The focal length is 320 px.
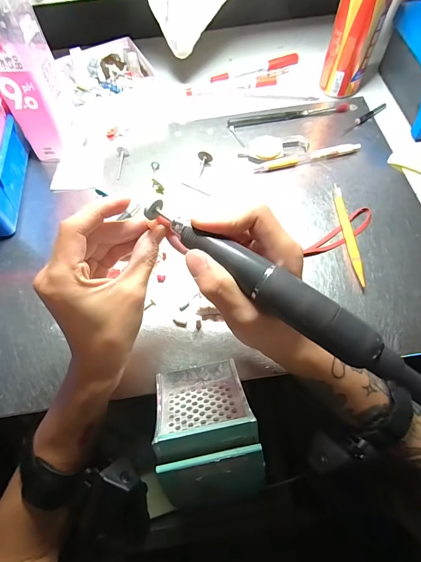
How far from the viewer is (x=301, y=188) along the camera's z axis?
15.56 inches

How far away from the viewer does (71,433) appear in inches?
9.58

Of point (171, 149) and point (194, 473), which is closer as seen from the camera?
point (194, 473)

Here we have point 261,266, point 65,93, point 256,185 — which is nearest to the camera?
point 261,266

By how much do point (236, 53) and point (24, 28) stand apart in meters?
0.33

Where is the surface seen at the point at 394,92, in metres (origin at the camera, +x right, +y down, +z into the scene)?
(0.260, -0.266, 0.467)

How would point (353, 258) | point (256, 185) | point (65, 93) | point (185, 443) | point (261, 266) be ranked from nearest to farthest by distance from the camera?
point (261, 266)
point (185, 443)
point (353, 258)
point (256, 185)
point (65, 93)

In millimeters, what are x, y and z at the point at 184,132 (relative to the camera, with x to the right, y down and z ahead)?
(-36, -205, 448)

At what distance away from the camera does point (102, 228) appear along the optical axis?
0.22 meters

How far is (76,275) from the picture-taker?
201mm

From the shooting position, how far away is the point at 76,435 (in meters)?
0.25

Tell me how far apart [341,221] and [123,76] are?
38.4 centimetres

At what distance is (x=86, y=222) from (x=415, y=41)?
469mm

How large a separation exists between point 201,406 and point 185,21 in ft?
1.46

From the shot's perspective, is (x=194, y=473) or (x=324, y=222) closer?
(x=194, y=473)

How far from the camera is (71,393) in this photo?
238mm

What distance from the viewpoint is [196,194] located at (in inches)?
15.45

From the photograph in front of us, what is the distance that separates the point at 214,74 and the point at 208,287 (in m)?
0.45

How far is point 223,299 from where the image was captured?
19.3 centimetres

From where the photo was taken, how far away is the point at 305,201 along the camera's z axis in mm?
387

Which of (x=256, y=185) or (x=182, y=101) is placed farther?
(x=182, y=101)

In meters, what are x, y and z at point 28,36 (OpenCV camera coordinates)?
(-0.180, -0.241, 0.318)

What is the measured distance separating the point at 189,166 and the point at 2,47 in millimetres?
217
